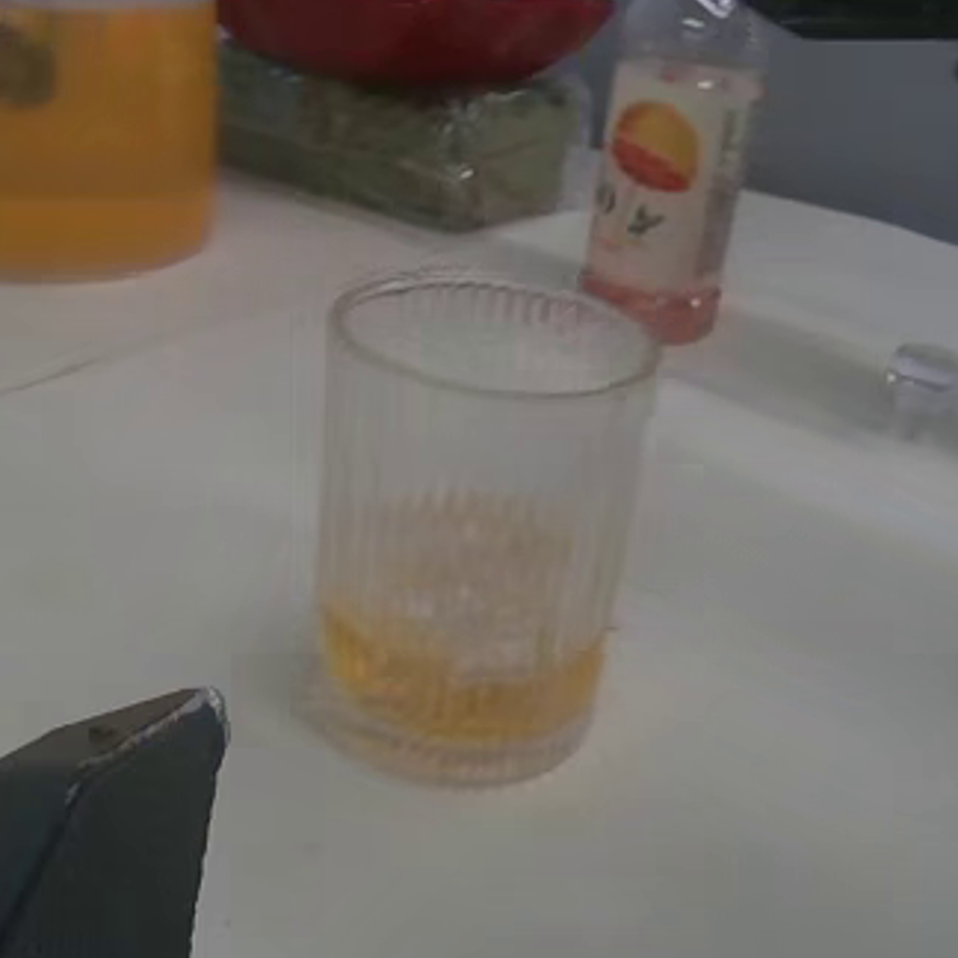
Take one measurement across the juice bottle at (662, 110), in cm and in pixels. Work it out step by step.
True size ≈ 5.5 cm
Edge pixels: (613, 101), (750, 126)
Size in the image = √((750 − 613)² + (126 − 101)²) = 139 px
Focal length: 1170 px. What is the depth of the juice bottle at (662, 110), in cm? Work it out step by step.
Distance from the camera = focal length × true size ÷ size in the image = 1170 × 5.5 ÷ 139 = 46.3 cm
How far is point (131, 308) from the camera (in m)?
0.47
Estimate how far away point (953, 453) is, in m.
0.44
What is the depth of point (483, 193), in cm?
57.6
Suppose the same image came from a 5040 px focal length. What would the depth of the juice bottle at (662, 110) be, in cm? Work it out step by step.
Distance from the camera = focal length × true size ÷ size in the image = 5040 × 5.5 ÷ 139 = 199.4 cm
